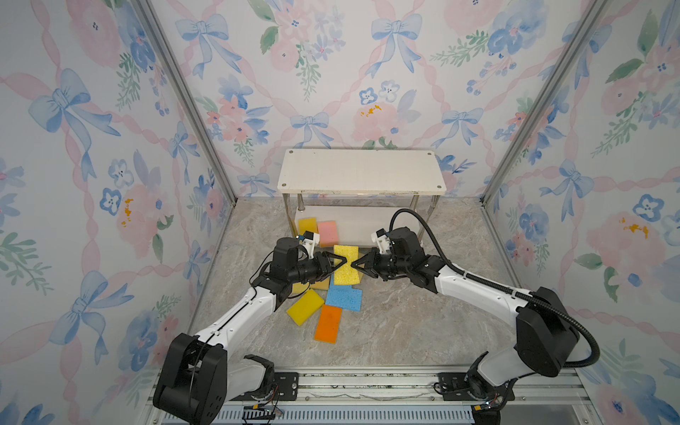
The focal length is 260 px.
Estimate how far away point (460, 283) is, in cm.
55.5
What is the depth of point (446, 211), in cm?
119.9
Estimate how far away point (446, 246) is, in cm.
107.3
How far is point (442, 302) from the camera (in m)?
0.92
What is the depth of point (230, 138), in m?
1.02
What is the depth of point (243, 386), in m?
0.57
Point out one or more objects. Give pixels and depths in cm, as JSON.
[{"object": "orange sponge", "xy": [327, 329], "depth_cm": 85.5}]
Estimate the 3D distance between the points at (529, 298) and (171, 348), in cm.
60.9
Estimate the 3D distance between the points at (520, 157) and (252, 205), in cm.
113.9
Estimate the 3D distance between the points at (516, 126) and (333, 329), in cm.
99.2
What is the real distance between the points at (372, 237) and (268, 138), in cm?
58.0
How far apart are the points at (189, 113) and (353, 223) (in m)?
0.69
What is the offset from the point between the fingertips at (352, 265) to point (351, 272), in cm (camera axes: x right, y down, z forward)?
-0.4, 1.9, -1.6
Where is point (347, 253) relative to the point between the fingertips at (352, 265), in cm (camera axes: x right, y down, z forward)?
-1.5, -3.6, 1.1
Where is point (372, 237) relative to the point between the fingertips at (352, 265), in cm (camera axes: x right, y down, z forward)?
5.9, -8.5, -0.3
